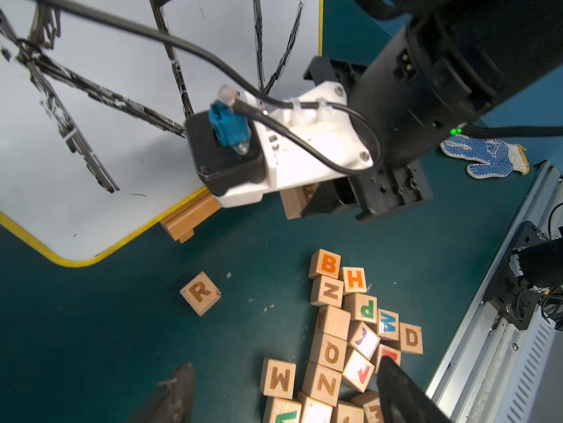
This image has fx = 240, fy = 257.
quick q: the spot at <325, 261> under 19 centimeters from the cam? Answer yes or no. No.
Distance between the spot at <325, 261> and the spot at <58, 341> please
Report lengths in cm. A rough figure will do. ~28 centimeters
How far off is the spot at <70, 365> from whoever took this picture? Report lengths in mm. Roughly 215 millimeters from the viewpoint.
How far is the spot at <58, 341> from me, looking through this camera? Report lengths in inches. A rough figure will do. Estimated at 9 inches.
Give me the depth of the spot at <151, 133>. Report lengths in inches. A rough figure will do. About 8 inches from the camera.
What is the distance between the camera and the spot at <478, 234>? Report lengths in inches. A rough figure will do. Roughly 16 inches from the viewpoint.
